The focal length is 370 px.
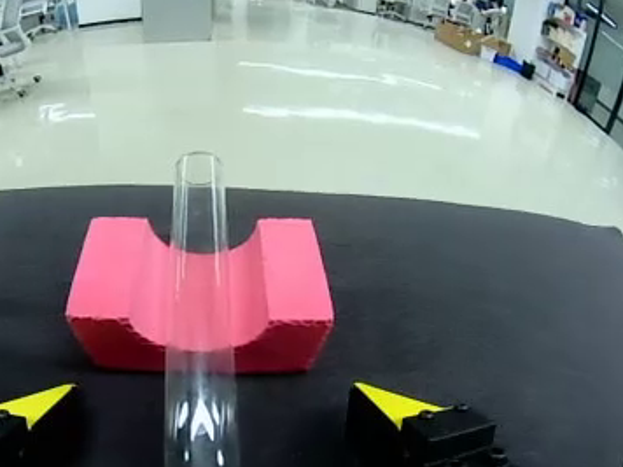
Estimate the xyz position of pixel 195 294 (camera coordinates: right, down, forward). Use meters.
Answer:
(-0.034, 0.018, 0.105)

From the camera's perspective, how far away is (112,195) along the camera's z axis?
0.594 ft

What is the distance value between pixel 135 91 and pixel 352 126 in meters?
1.434

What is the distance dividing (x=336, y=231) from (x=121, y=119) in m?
2.082

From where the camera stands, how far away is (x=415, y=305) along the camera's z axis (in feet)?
0.545

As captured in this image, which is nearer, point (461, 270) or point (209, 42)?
point (461, 270)

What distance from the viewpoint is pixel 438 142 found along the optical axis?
226.1 cm

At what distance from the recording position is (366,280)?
17.1cm

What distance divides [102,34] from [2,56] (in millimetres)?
1887

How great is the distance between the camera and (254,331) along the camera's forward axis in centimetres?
10.7

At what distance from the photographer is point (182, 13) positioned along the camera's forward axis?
9.479 feet

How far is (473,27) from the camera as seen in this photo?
489.7 cm

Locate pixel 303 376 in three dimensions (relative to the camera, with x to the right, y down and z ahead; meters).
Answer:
(-0.001, 0.052, 0.129)

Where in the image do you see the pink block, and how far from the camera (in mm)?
(277, 292), 109 mm

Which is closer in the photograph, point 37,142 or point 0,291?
point 0,291

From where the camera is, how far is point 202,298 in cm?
10.4

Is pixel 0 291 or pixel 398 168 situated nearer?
pixel 0 291

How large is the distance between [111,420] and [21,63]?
402.5cm
